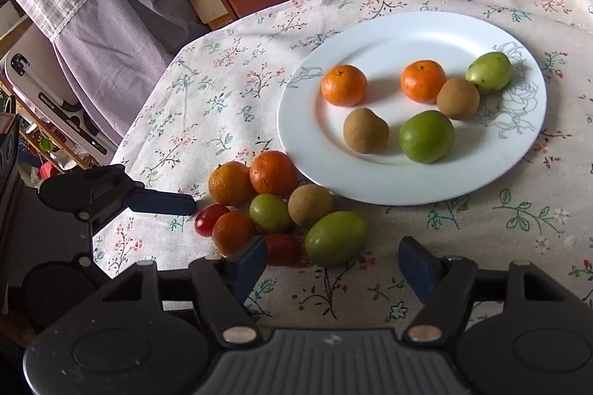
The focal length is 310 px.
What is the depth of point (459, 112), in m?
0.182
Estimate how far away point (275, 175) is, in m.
0.201
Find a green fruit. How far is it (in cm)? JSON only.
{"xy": [336, 238], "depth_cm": 15.8}
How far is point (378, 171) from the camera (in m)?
0.188
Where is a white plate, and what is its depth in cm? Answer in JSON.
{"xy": [310, 137], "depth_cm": 22.1}
